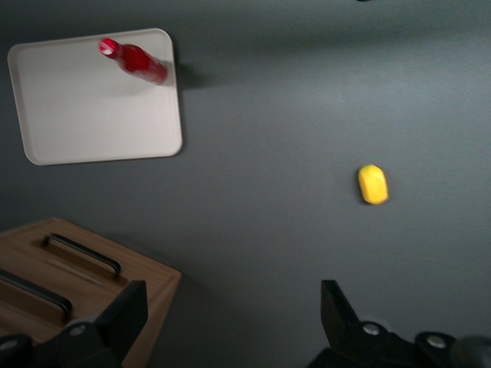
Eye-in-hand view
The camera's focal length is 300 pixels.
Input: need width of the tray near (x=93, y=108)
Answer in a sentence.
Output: The tray near (x=93, y=108) is approximately 27.0 centimetres in width.
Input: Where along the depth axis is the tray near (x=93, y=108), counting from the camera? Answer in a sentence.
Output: From the lens, the tray near (x=93, y=108) is about 65.8 centimetres away.
